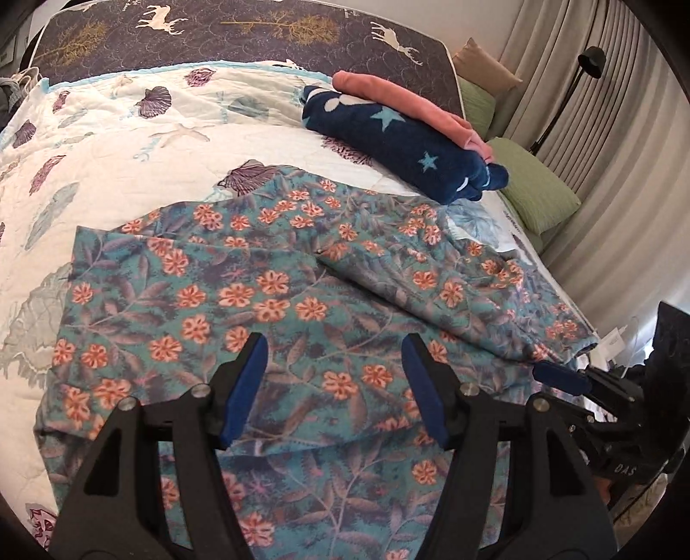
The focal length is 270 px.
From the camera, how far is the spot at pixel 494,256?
9.7 in.
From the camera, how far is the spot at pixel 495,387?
6.0 in.
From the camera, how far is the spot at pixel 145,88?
16.9 in.
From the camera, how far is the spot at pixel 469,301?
7.1 in.
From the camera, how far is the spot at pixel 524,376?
6.4 in.
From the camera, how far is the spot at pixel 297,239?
7.8 in.
